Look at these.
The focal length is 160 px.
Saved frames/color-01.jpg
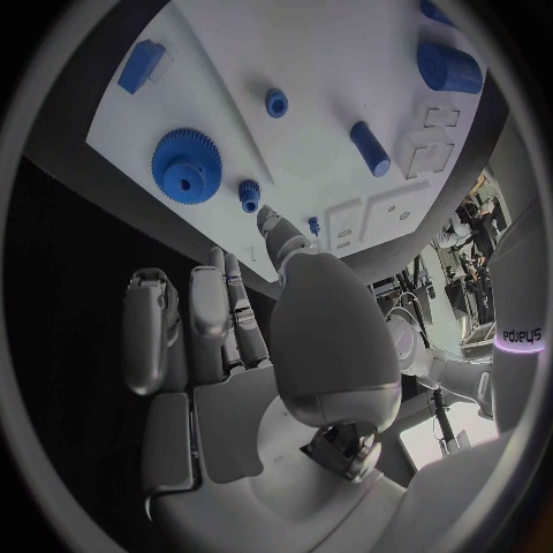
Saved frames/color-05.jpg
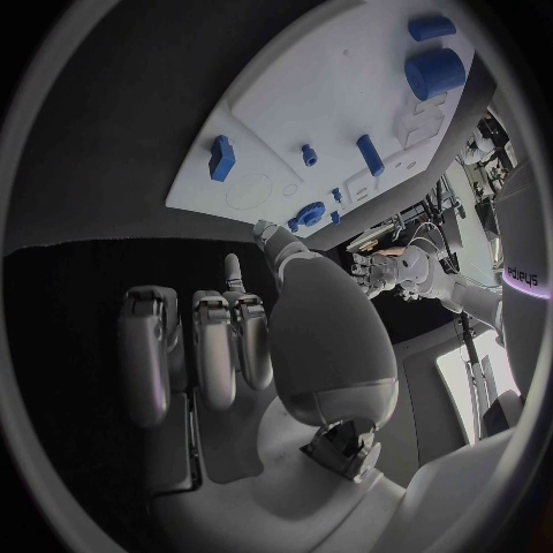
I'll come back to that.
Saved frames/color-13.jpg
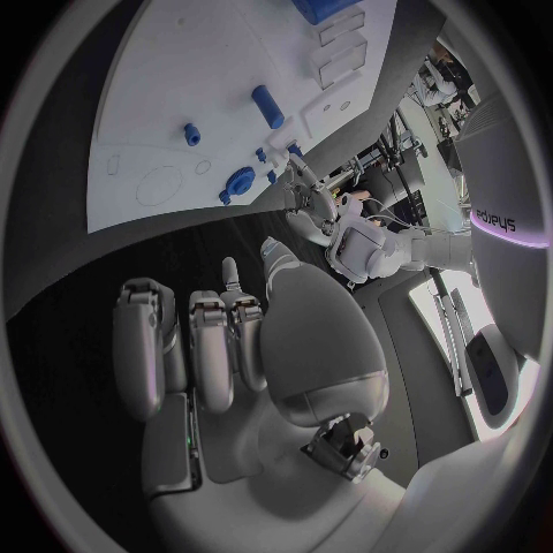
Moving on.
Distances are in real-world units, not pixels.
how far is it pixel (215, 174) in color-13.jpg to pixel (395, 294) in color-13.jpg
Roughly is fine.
2417 mm.
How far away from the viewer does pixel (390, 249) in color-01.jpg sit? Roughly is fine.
359 mm.
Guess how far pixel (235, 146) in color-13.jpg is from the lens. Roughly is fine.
182 mm.
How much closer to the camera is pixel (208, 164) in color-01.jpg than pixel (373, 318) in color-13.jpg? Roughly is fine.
1686 mm.
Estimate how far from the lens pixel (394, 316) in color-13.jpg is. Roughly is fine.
1579 mm.
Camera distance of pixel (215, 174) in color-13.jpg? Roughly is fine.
216 mm.
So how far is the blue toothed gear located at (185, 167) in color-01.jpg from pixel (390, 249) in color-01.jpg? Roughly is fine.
477 mm.
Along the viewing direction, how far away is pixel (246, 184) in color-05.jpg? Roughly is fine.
171 mm.
